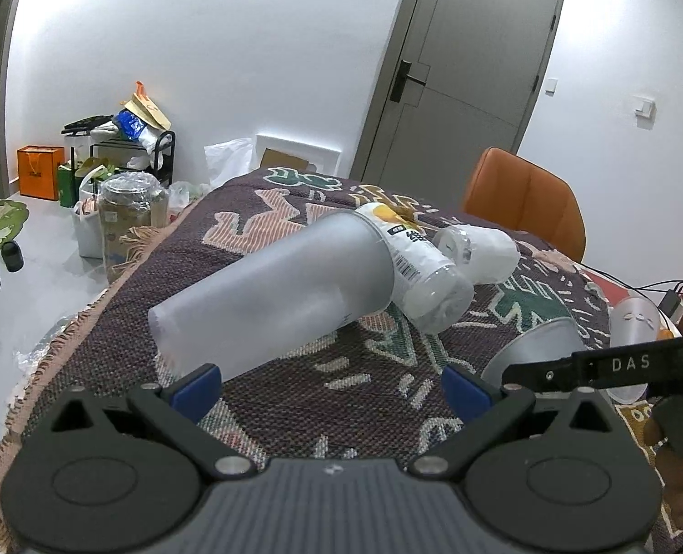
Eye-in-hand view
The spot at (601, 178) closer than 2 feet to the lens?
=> No
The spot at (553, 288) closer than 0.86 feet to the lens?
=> No
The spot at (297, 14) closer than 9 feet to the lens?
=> Yes
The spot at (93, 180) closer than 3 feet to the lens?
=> No
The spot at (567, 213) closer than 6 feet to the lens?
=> Yes
